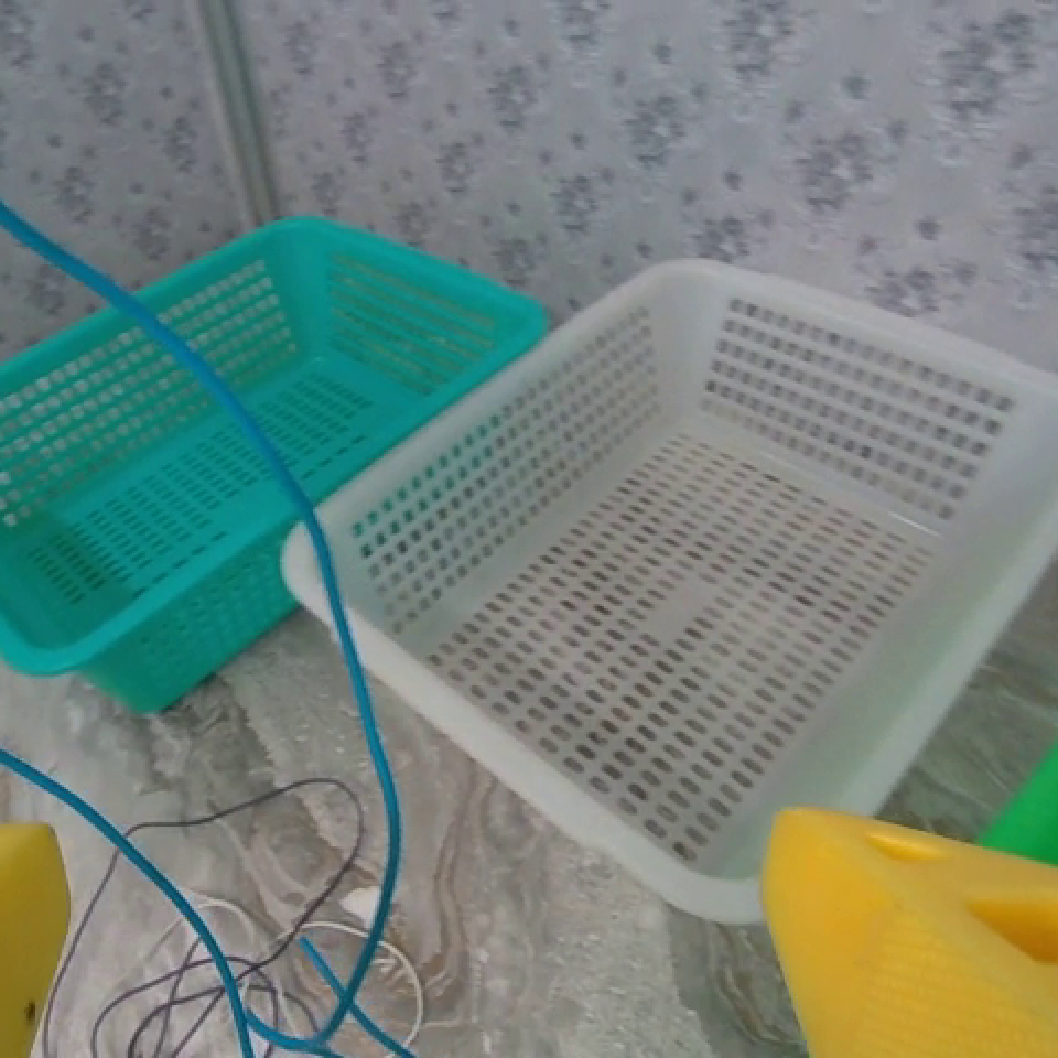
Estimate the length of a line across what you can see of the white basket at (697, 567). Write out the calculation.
Physical size: about 26.3 cm
Edges: (493, 381), (954, 699)
Apparent size = sqrt((954 - 493)^2 + (699 - 381)^2) = 560 px
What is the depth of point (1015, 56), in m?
0.40
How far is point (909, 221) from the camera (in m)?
0.47
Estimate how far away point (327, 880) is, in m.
0.40
